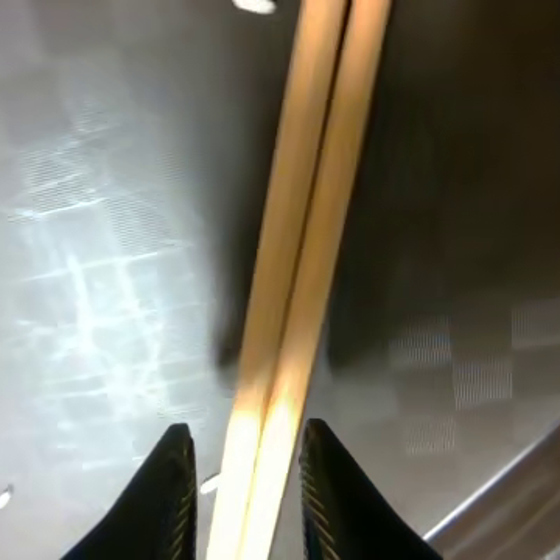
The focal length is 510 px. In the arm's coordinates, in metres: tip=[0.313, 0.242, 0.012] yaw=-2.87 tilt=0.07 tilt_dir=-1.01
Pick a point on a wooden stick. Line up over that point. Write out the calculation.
Wooden stick: at (259, 336)
Spot straight below the gripper: (252, 422)
Error right in the image ~ 0.002 m
Error up in the image ~ 0.020 m
Image right, in the arm's axes = (cos(yaw), sin(yaw)) = (cos(-2.87), sin(-2.87)) = (-0.963, -0.268)
Image up, in the arm's axes = (-sin(yaw), cos(yaw)) = (0.268, -0.963)
Move = error right * image right + error up * image up = 0.002 * (-0.963, -0.268) + 0.020 * (0.268, -0.963) = (0.003, -0.020) m
Goal = tip + move = (0.313, 0.242) + (0.003, -0.020) = (0.316, 0.222) m
Distance to move = sqrt(0.003**2 + (-0.020)**2) = 0.02022 m
Lined up already (within 0.02 m)? 0.02022 >= 0.02, so no
